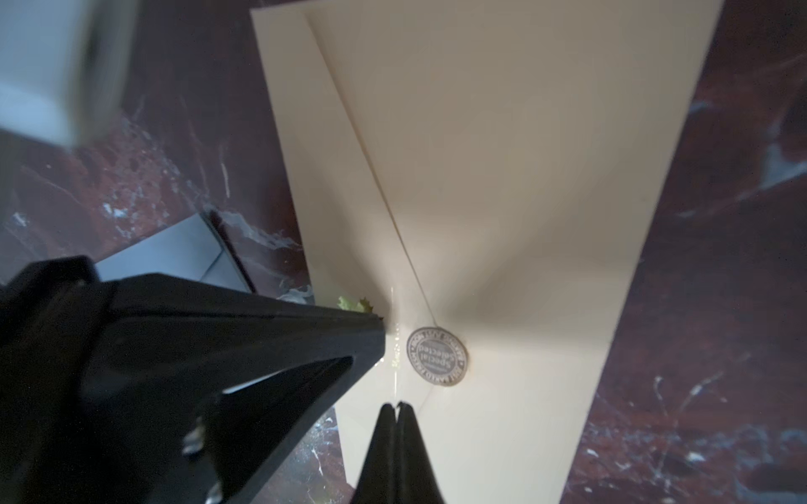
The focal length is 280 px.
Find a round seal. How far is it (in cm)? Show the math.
Position in the image: (435, 350)
Edge pixels: (409, 337), (464, 374)
Size in pixels = sqrt((464 - 409)**2 + (374 - 337)**2) = 66 px
True size ~ 2.6 cm
Distance from the camera = focal length * true size / size in pixels = 280 * 2.6 / 66 = 11.0 cm
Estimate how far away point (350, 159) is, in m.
0.095
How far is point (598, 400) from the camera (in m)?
0.100
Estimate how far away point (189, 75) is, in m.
0.104
